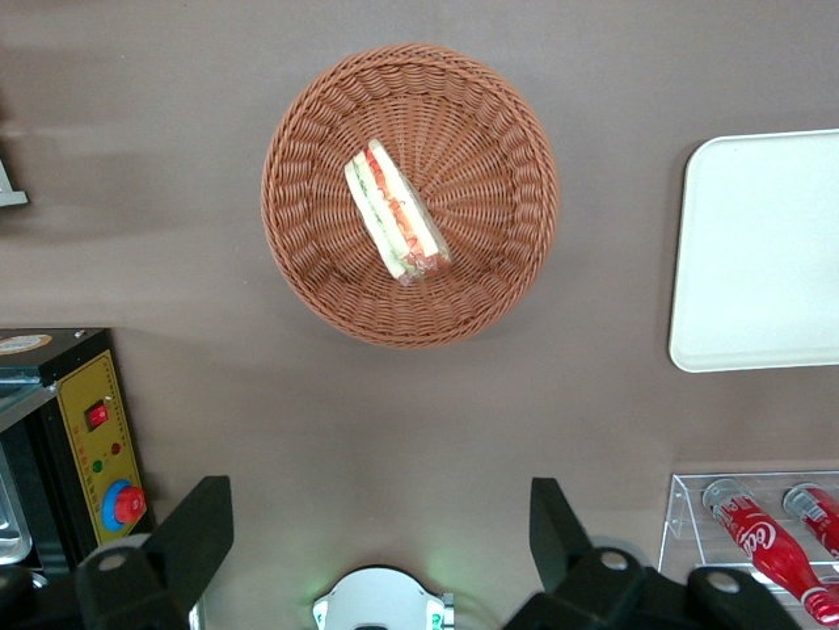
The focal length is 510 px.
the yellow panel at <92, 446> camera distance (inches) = 22.2
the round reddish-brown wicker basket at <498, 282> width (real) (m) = 0.290
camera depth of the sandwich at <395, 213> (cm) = 46.2
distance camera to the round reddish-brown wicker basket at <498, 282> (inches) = 21.4
